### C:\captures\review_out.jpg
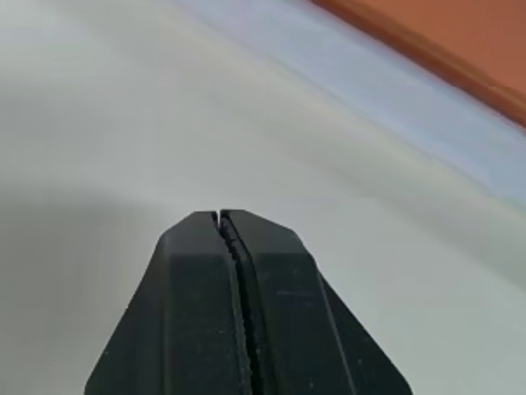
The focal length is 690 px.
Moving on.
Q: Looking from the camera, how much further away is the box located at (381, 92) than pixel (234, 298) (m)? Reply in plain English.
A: The depth of the box located at (381, 92) minus the depth of pixel (234, 298) comes out to 0.103 m.
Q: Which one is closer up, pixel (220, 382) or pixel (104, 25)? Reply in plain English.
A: Of pixel (220, 382) and pixel (104, 25), the camera is closer to pixel (220, 382).
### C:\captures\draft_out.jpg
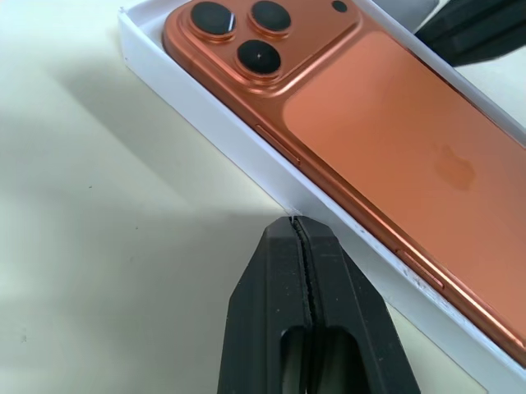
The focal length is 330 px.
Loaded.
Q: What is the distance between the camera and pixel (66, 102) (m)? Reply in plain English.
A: From where the picture was taken, pixel (66, 102) is about 0.108 m away.
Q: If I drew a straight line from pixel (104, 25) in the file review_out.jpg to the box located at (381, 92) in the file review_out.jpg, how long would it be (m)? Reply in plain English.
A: A straight line from pixel (104, 25) in the file review_out.jpg to the box located at (381, 92) in the file review_out.jpg would be 0.072 m long.
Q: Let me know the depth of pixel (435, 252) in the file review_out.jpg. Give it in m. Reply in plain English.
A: Looking through the camera, pixel (435, 252) in the file review_out.jpg is about 0.169 m away.
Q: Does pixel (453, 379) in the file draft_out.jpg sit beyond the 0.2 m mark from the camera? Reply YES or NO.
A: NO
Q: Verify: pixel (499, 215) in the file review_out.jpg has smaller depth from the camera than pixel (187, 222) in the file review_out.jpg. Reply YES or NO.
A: NO
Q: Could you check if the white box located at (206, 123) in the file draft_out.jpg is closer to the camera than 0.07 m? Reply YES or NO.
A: NO
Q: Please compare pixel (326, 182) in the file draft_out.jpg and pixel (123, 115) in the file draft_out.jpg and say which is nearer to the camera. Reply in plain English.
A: Of pixel (326, 182) in the file draft_out.jpg and pixel (123, 115) in the file draft_out.jpg, the lower depth value goes to pixel (326, 182) in the file draft_out.jpg.
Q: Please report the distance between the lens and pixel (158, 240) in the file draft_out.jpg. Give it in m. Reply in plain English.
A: Looking through the camera, pixel (158, 240) in the file draft_out.jpg is about 0.098 m away.
